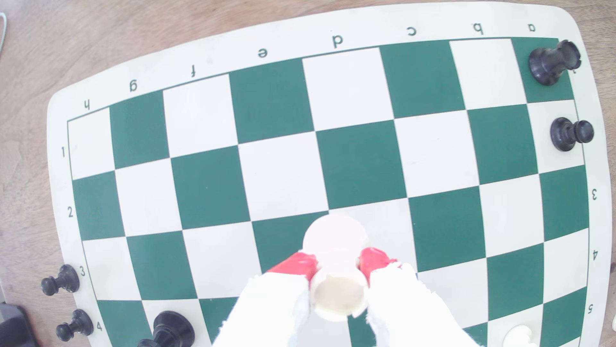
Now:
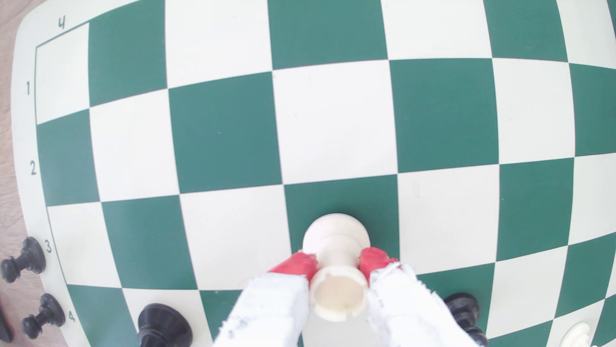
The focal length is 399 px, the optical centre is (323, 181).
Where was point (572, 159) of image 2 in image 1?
[477, 187]
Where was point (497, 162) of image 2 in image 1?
[405, 196]
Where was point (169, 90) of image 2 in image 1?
[171, 158]
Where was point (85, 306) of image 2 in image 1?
[111, 317]
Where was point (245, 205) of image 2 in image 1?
[226, 236]
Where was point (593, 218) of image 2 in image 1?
[509, 234]
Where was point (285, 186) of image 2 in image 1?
[252, 222]
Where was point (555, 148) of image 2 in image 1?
[459, 180]
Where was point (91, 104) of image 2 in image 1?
[116, 167]
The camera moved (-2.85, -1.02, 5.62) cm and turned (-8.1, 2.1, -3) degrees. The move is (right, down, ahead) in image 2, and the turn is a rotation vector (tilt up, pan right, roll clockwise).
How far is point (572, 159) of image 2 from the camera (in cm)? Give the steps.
Match in image 1: (477, 187)
Lens distortion: too large to triangulate
Depth by eye ~ 12.6 cm
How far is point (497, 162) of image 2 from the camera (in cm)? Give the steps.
Match in image 1: (405, 196)
Lens distortion: too large to triangulate
Depth by eye ~ 12.7 cm
